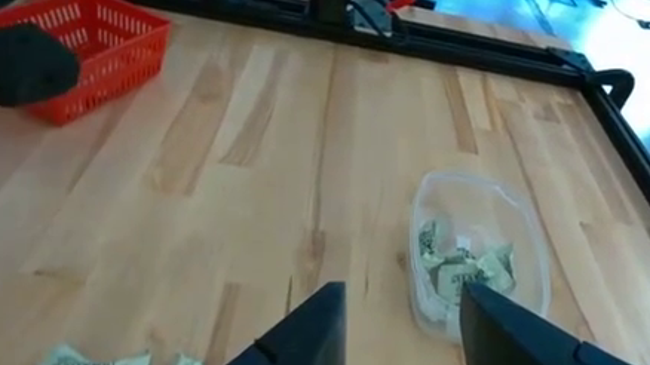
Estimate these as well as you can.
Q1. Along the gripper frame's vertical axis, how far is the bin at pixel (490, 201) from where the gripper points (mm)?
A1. 82 millimeters down

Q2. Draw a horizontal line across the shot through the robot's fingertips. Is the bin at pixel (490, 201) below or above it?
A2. above

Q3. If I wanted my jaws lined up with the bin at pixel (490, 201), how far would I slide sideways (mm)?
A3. 104 millimeters to the right

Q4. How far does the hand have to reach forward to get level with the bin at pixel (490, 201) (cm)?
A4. 33.9 centimeters

